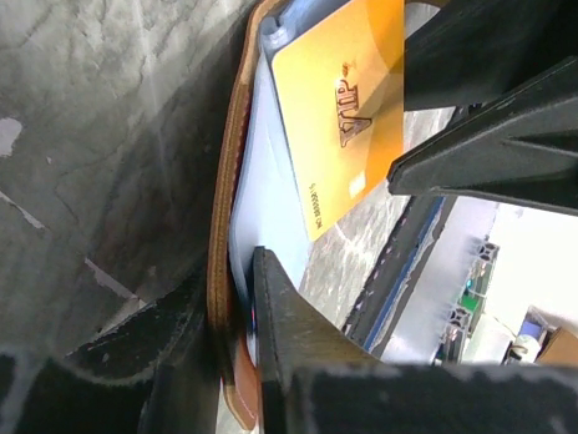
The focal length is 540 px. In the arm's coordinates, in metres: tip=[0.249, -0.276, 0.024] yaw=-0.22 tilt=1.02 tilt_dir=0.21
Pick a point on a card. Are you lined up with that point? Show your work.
Card: pixel (339, 66)
Going straight down, the gripper lands at: (195, 239)
Offset right in the image ≈ 0.049 m
Offset up in the image ≈ 0.042 m
Image right, in the arm's axes = (cos(yaw), sin(yaw)) = (cos(-0.22), sin(-0.22)) = (0.976, -0.218)
Image up, in the arm's axes = (-sin(yaw), cos(yaw)) = (0.218, 0.976)
Move = offset right * image right + offset up * image up = 0.049 * (0.976, -0.218) + 0.042 * (0.218, 0.976) = (0.057, 0.030) m
Target = tip + move = (0.249, -0.276) + (0.057, 0.030) = (0.306, -0.246) m
Length of the move = sqrt(0.057^2 + 0.030^2) = 0.064 m
Lined up (within 0.02 m)? 0.064 >= 0.02, so no
